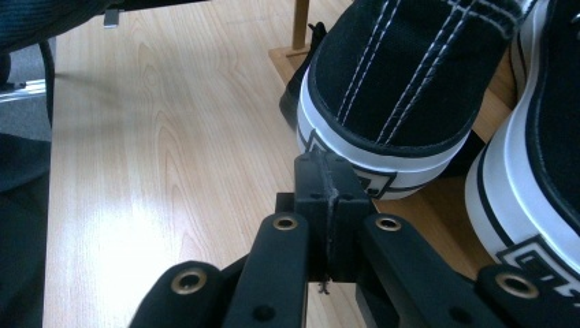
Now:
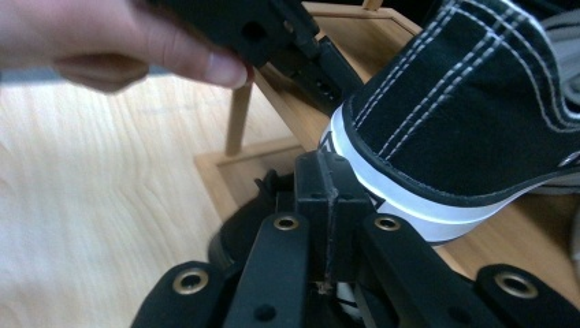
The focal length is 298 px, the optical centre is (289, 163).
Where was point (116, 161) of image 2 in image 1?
[215, 55]
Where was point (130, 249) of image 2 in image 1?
[229, 105]
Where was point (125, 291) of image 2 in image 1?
[227, 127]
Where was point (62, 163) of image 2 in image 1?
[181, 55]
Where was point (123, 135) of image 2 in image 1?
[218, 39]
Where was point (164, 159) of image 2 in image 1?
[247, 53]
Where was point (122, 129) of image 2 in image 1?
[216, 34]
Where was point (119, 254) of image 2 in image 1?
[222, 108]
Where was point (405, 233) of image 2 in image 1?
on the gripper
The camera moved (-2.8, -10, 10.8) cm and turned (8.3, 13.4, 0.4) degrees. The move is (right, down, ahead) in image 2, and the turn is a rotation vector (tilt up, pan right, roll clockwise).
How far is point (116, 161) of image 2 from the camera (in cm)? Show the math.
Match in image 1: (215, 55)
Lens distortion: small
Corrected for the turn = (215, 55) rotated by (-8.3, -13.4, -0.4) degrees = (139, 95)
Parallax in y = 95 - 161 = -66 px
Pixels from centre = 95 - 163 = -68 px
Depth = (focal length × move down - pixels from centre × move ahead) / parallax = (298 × (-10) - (-68) × 10.8) / (-66) = (-2980 - (-734.4)) / (-66) = -2245.6 / (-66) = 34.0 cm
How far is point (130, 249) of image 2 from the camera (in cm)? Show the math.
Match in image 1: (229, 105)
Lens distortion: small
Corrected for the turn = (229, 105) rotated by (-8.3, -13.4, -0.4) degrees = (153, 147)
Parallax in y = 147 - 249 = -102 px
Pixels from centre = 147 - 163 = -16 px
Depth = (focal length × move down - pixels from centre × move ahead) / parallax = (298 × (-10) - (-16) × 10.8) / (-102) = (-2980 - (-172.8)) / (-102) = -2807.2 / (-102) = 27.5 cm
